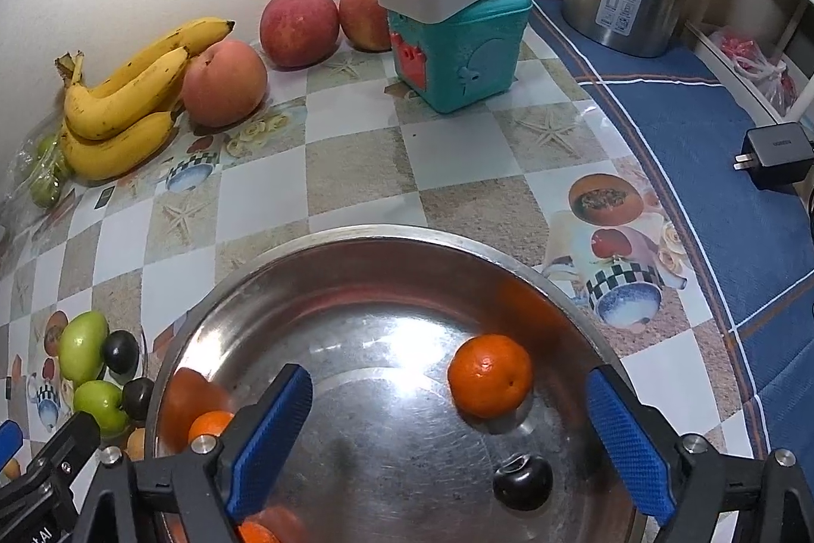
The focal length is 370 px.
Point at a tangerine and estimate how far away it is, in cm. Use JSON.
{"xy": [490, 374], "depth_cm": 14.4}
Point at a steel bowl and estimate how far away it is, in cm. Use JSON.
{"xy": [388, 251], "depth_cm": 16.9}
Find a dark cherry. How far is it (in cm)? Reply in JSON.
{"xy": [522, 481], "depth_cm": 13.4}
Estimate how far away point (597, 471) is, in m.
0.139
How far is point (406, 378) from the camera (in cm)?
17.1
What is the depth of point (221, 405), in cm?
15.6
